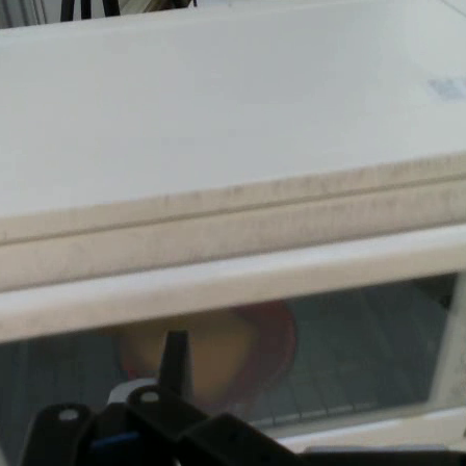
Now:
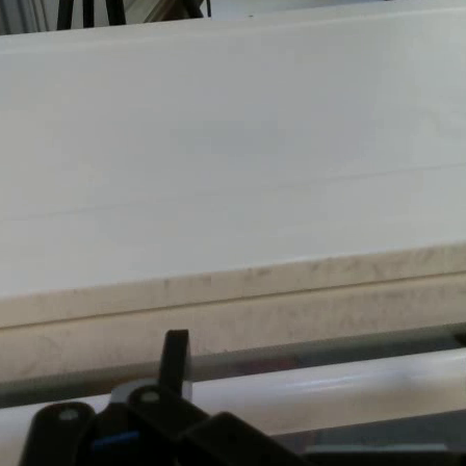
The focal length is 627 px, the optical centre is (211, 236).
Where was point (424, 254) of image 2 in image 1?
[359, 173]
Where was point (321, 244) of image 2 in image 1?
[282, 169]
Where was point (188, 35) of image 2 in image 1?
[176, 23]
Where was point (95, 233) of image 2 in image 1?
[109, 169]
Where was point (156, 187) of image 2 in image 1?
[155, 136]
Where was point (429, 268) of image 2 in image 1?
[363, 184]
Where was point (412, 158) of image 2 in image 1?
[354, 108]
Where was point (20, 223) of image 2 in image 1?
[51, 164]
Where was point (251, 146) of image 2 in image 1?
[229, 104]
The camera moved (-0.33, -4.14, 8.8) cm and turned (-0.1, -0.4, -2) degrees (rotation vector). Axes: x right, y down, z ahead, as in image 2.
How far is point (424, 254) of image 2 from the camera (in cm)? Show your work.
Same point in image 1: (359, 173)
Lens distortion: small
Corrected for the turn = (359, 173) rotated by (0.1, 0.4, 2) degrees = (366, 177)
Parallax in y = 177 − 254 = -77 px
Pixels from centre = 177 − 236 = -59 px
Depth = (focal length × move down − pixels from centre × move ahead) ÷ parallax = (627 × (-4.14) − (-59) × 8.8) ÷ (-77) = (-2595.78 − (-519.2)) ÷ (-77) = -2076.58 ÷ (-77) = 27.0 cm
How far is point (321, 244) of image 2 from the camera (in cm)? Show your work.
Same point in image 1: (282, 169)
Lens distortion: small
Corrected for the turn = (282, 169) rotated by (0.1, 0.4, 2) degrees = (289, 170)
Parallax in y = 170 − 244 = -74 px
Pixels from centre = 170 − 236 = -66 px
Depth = (focal length × move down − pixels from centre × move ahead) ÷ parallax = (627 × (-4.14) − (-66) × 8.8) ÷ (-74) = (-2595.78 − (-580.8)) ÷ (-74) = -2014.98 ÷ (-74) = 27.2 cm
